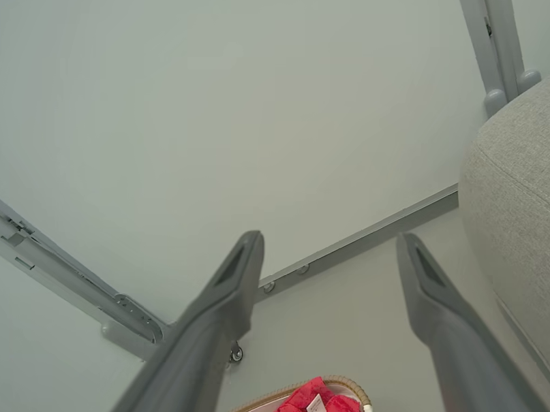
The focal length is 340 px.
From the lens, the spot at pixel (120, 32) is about 57.0 cm away.
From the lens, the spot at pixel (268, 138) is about 66.0 cm away.
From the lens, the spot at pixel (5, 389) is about 57.0 cm away.
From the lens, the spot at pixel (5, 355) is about 59.6 cm away.
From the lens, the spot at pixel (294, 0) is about 53.8 cm away.
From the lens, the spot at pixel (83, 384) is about 67.4 cm away.
